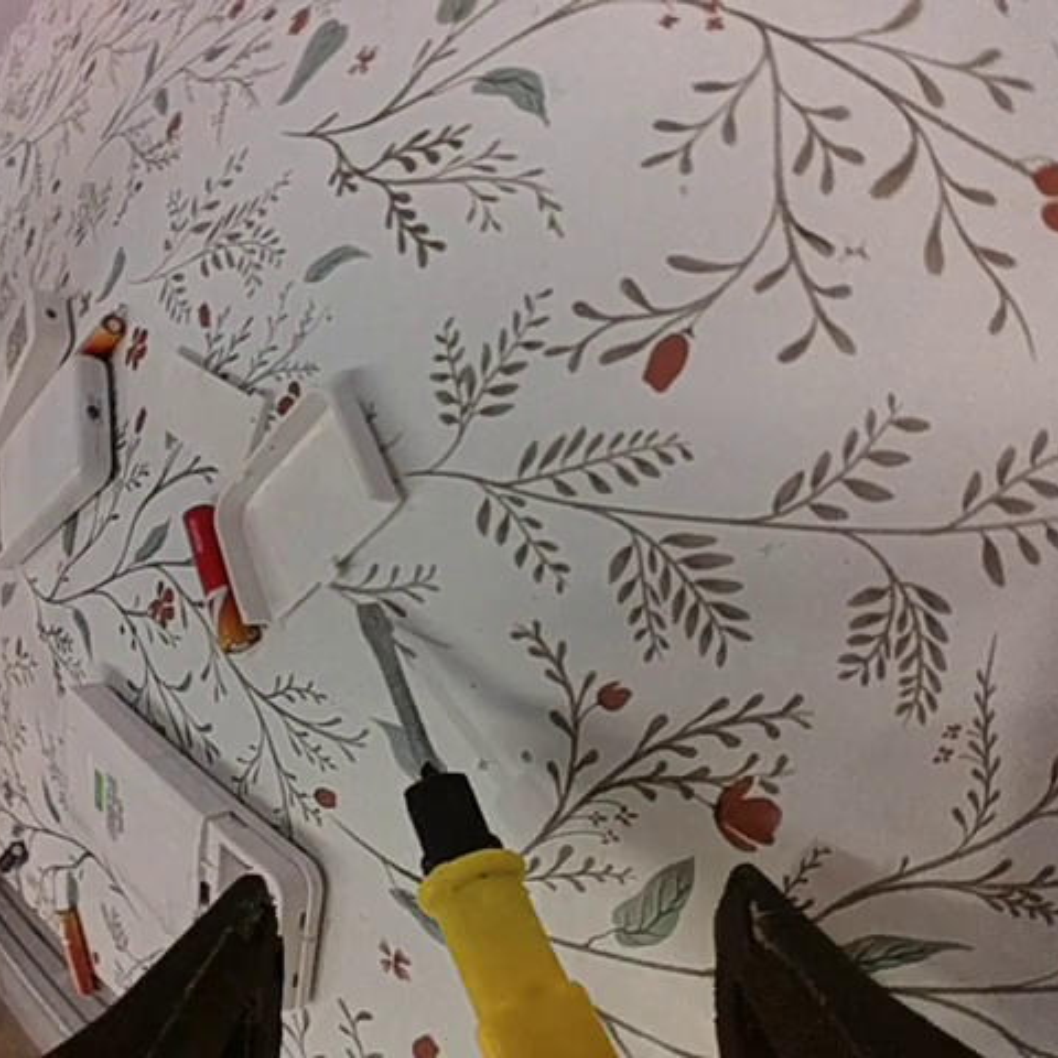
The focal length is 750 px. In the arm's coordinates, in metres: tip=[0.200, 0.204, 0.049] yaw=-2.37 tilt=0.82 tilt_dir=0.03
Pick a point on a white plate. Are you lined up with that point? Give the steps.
White plate: pixel (314, 494)
Spot straight below the gripper: (511, 902)
Error right in the picture ≈ -0.083 m
Error up in the picture ≈ 0.067 m
Picture right, in the arm's axes = (cos(yaw), sin(yaw)) = (cos(-2.37), sin(-2.37)) = (-0.717, -0.697)
Picture up, in the arm's axes = (-sin(yaw), cos(yaw)) = (0.697, -0.717)
Move = error right * picture right + error up * picture up = -0.083 * (-0.717, -0.697) + 0.067 * (0.697, -0.717) = (0.106, 0.010) m
Goal = tip + move = (0.200, 0.204) + (0.106, 0.010) = (0.306, 0.214) m
Distance to move = sqrt(0.106^2 + 0.010^2) = 0.106 m
Lined up (within 0.02 m)? 0.106 >= 0.02, so no
